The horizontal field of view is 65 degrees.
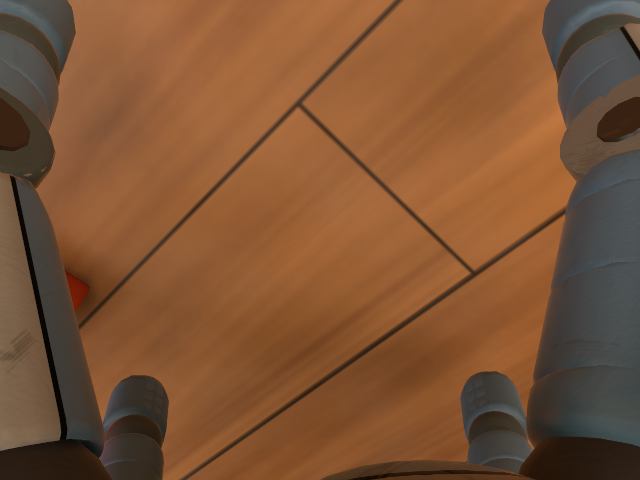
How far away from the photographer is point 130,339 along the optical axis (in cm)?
22.3

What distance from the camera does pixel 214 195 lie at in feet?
0.61

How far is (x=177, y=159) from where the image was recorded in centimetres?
17.8

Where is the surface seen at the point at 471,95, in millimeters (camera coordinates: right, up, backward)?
(50, 48, -166)

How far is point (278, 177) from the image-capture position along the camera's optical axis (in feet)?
0.60

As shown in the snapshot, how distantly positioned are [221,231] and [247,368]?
7.4 centimetres

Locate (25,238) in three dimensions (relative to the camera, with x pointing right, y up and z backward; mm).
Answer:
(-37, 0, -63)

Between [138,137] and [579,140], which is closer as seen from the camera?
[579,140]

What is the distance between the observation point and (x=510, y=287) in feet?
0.68

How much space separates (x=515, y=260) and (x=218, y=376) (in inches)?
5.61

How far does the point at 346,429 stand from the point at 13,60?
22.3 centimetres

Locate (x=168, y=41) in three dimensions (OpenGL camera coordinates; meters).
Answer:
(-0.048, 0.062, -0.157)

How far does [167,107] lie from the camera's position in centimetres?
16.8

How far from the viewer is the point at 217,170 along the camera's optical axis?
18.0cm

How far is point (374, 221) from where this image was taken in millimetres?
191

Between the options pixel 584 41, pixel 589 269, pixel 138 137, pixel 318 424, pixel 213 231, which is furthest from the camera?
pixel 318 424

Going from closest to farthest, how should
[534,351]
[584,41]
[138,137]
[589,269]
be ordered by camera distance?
1. [589,269]
2. [584,41]
3. [138,137]
4. [534,351]

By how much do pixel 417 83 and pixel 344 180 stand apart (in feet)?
0.14

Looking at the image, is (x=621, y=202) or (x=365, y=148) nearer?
(x=621, y=202)

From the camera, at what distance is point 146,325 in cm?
21.9

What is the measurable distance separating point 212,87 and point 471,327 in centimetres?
14.6

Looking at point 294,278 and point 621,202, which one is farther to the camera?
point 294,278

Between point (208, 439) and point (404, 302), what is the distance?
0.428ft
